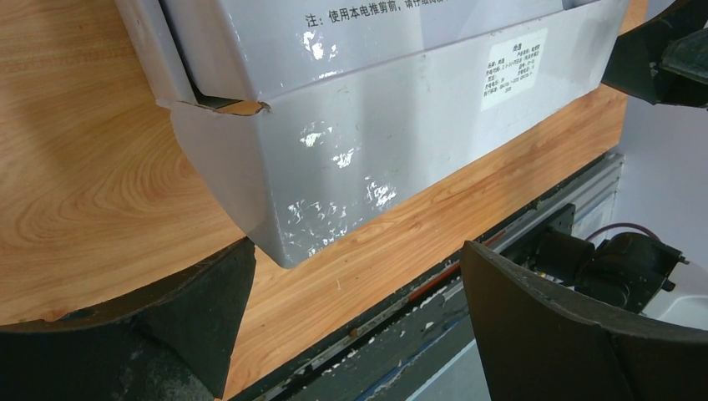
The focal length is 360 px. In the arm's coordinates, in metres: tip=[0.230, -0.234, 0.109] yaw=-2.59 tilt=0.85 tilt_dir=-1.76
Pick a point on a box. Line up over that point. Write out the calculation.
Box: pixel (384, 96)
Going straight down, the gripper lands at: (258, 192)
Gap right in the image ≈ 0.002 m
Gap up in the image ≈ 0.060 m
Image right, in the arm's axes = (cos(yaw), sin(yaw)) = (cos(-2.59), sin(-2.59)) = (-0.852, -0.524)
Image up, in the arm's axes = (-sin(yaw), cos(yaw)) = (0.524, -0.852)
Move = gap right · image right + gap up · image up = 0.002 · (-0.852, -0.524) + 0.060 · (0.524, -0.852) = (0.030, -0.052) m
New position = tip + move = (0.230, -0.234) + (0.030, -0.052) = (0.260, -0.286) m
Distance to move = √(0.030² + (-0.052)²) = 0.060 m
Lined up already (within 0.02 m)? 0.060 ≥ 0.02, so no
